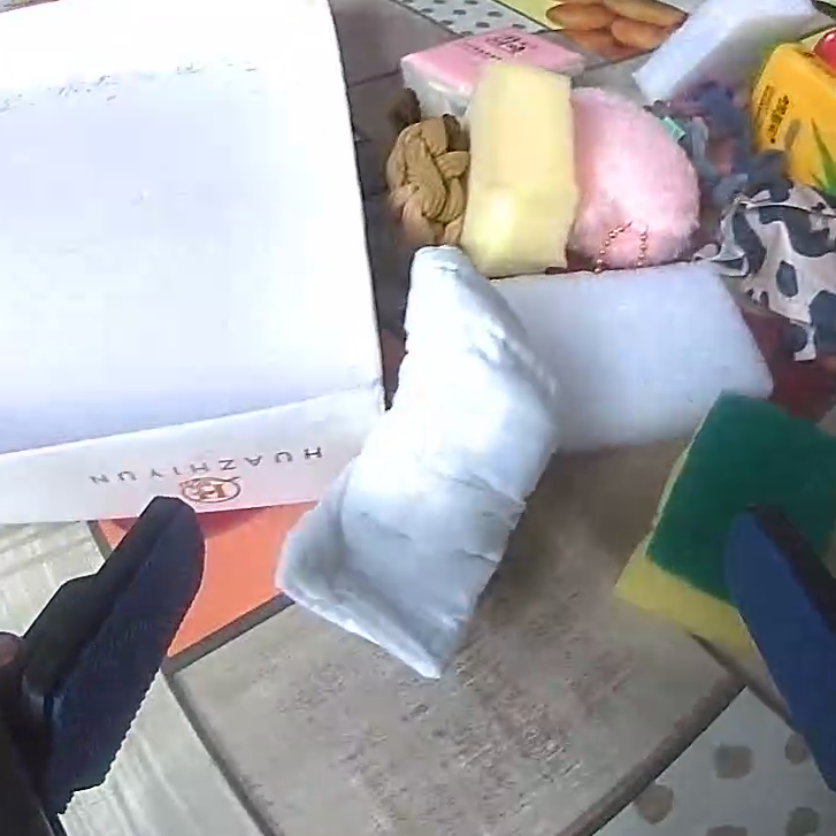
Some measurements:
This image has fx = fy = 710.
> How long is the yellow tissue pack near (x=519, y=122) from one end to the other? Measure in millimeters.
64 millimeters.
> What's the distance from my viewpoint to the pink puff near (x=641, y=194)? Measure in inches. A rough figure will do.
9 inches.
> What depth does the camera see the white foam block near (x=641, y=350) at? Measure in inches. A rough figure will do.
8 inches.
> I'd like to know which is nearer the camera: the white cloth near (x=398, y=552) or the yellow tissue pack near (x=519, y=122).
The white cloth.
